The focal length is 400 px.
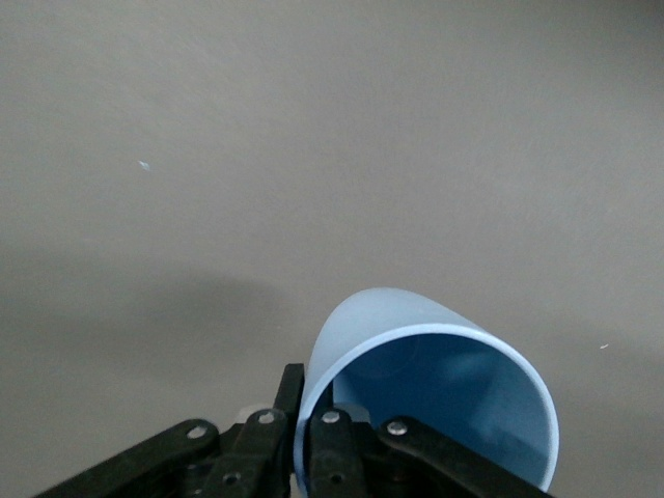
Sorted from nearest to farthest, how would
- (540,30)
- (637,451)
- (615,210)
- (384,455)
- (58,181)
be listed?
1. (384,455)
2. (58,181)
3. (540,30)
4. (615,210)
5. (637,451)

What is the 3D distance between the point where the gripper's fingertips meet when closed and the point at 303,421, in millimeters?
44

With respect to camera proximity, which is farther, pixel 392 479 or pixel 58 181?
pixel 58 181

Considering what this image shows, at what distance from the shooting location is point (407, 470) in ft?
0.340

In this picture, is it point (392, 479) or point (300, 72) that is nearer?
point (392, 479)

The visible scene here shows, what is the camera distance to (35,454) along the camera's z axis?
1.130ft

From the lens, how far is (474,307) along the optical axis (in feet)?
1.204

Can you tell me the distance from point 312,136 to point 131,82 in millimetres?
151

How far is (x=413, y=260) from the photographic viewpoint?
1.172 ft

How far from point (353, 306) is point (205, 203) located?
20.0 cm

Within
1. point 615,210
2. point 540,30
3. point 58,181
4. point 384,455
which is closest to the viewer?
point 384,455

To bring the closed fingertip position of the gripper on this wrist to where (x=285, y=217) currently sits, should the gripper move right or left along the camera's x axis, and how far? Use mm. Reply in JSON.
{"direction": "left", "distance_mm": 32}

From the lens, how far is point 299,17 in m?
0.326

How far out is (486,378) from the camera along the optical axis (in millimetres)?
156

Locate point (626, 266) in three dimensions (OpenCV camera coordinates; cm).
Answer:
(27.5, 1.2, 37.7)

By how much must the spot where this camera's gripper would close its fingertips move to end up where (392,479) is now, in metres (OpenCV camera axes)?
(0.026, -0.001, -0.056)

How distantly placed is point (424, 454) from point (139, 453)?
7.3 centimetres

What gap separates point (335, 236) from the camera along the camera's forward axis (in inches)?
13.72

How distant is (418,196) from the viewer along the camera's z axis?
0.352 metres

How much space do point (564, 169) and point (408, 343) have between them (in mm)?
249

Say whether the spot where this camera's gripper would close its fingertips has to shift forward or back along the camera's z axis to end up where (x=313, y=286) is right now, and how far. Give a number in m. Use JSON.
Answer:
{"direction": "forward", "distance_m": 0.187}

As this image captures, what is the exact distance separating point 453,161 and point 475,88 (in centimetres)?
6.5

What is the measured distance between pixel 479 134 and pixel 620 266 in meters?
0.186

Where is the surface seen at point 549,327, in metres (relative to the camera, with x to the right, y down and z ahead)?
(0.201, 0.069, 0.376)

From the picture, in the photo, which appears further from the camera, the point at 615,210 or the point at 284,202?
the point at 615,210

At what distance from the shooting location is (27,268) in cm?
32.8

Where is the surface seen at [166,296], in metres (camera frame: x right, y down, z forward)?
(-0.143, 0.036, 0.341)
